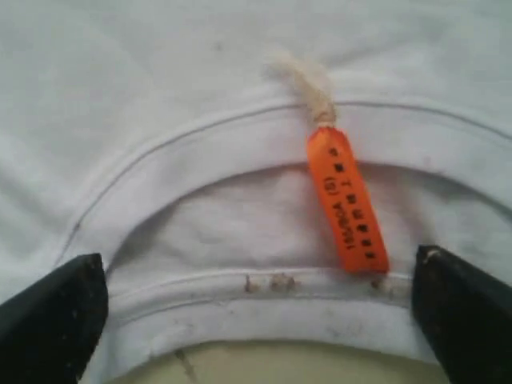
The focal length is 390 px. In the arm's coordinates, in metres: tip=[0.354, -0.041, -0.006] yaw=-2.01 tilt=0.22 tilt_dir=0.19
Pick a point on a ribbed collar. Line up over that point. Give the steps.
Ribbed collar: pixel (240, 312)
Where the gripper would land: (261, 273)
Error right in the image ≈ -0.007 m
Error up in the image ≈ -0.014 m
Image right, in the arm's axes = (cos(yaw), sin(yaw)) = (cos(-2.01), sin(-2.01)) = (-0.425, -0.905)
Image up, in the arm's axes = (-sin(yaw), cos(yaw)) = (0.905, -0.425)
Move = error right × image right + error up × image up = -0.007 × (-0.425, -0.905) + (-0.014) × (0.905, -0.425) = (-0.010, 0.012) m
New position = tip + move = (0.354, -0.041) + (-0.010, 0.012) = (0.344, -0.029) m
Distance to move = √((-0.010)² + 0.012²) = 0.016 m
Lined up before the move (within 0.02 m)? 0.016 < 0.02, so yes
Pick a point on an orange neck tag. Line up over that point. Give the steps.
Orange neck tag: pixel (346, 200)
Where the gripper would land: (261, 273)
Error right in the image ≈ 0.024 m
Error up in the image ≈ 0.026 m
Image right, in the arm's axes = (cos(yaw), sin(yaw)) = (cos(-2.01), sin(-2.01)) = (-0.425, -0.905)
Image up, in the arm's axes = (-sin(yaw), cos(yaw)) = (0.905, -0.425)
Move = error right × image right + error up × image up = 0.024 × (-0.425, -0.905) + 0.026 × (0.905, -0.425) = (0.013, -0.033) m
New position = tip + move = (0.354, -0.041) + (0.013, -0.033) = (0.367, -0.074) m
Distance to move = √(0.013² + (-0.033)²) = 0.035 m
Lined up before the move (within 0.02 m)? 0.035 ≥ 0.02, so no
